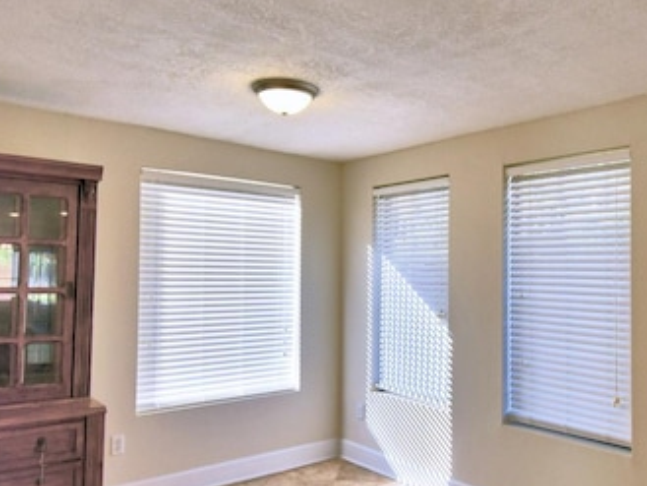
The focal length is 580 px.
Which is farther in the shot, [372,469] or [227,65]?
[372,469]

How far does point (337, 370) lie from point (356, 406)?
0.35 metres

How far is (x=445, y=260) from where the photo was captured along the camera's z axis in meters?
4.11

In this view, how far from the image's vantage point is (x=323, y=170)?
4.93 metres

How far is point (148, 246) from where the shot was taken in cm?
405

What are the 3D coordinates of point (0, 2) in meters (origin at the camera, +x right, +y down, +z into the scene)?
(-1.17, -0.87, 2.27)

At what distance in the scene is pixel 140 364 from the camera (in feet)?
13.1

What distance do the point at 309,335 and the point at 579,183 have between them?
248 cm

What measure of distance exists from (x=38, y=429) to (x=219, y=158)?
2162mm

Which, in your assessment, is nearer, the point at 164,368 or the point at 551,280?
the point at 551,280

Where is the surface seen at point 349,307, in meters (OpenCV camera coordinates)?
(0.23, 0.56, 4.92)

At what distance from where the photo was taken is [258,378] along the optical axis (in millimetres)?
4523

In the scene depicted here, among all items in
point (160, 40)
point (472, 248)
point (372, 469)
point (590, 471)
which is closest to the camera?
point (160, 40)

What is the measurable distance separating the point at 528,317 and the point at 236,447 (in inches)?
92.8

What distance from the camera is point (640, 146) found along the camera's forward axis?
294 cm

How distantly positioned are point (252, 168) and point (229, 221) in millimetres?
454

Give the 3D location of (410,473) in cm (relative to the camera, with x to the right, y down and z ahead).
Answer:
(66, 172, 422)

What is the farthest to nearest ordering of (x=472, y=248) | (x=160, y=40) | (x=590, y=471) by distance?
1. (x=472, y=248)
2. (x=590, y=471)
3. (x=160, y=40)

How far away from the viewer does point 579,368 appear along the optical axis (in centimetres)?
322

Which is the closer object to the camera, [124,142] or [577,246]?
[577,246]

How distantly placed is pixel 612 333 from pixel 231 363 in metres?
2.67

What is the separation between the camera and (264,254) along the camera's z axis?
4587mm

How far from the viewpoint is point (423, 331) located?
426 centimetres
